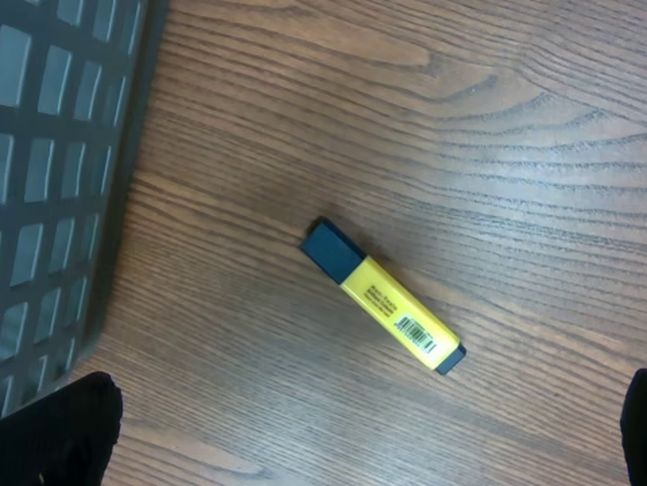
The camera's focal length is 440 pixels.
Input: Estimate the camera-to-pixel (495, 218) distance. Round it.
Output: 0.25m
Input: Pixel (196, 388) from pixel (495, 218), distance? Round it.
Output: 0.22m
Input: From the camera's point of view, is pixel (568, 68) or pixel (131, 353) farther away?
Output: pixel (131, 353)
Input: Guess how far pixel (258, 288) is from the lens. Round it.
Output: 0.28m
